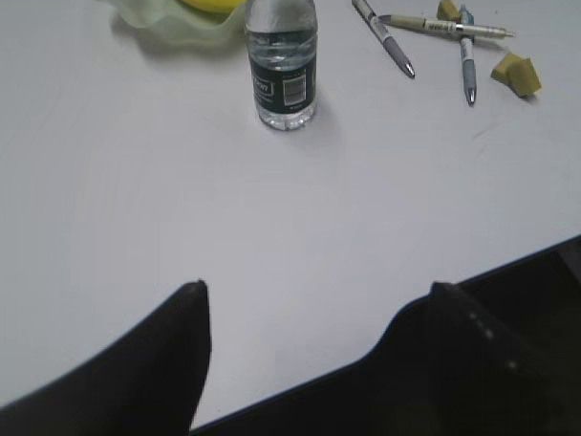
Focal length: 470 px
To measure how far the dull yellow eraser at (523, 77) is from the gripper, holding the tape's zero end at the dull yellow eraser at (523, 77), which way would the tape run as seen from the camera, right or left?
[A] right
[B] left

[B] left

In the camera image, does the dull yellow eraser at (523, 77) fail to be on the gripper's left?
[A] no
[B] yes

[B] yes

